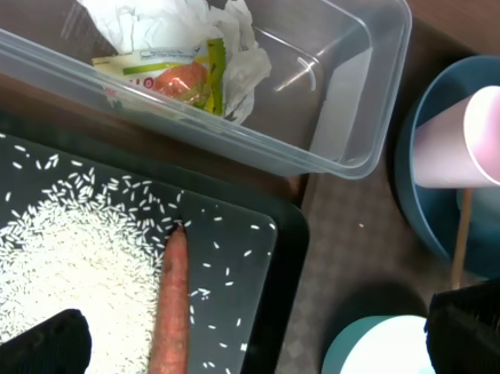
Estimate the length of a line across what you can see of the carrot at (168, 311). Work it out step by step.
Actual size ≈ 2.1 cm
Edges: (157, 311), (188, 313)
Size in the image = √((188 - 157)² + (313 - 311)²) = 31 px
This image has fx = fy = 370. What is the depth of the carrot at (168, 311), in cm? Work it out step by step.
Depth = focal length · actual size / size in the image = 370 · 2.1 / 31 = 25.1 cm
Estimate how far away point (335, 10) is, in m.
0.271
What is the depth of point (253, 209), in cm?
29.9
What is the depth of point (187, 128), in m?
0.243
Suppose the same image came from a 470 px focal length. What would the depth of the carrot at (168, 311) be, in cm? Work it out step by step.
Depth = focal length · actual size / size in the image = 470 · 2.1 / 31 = 31.8 cm
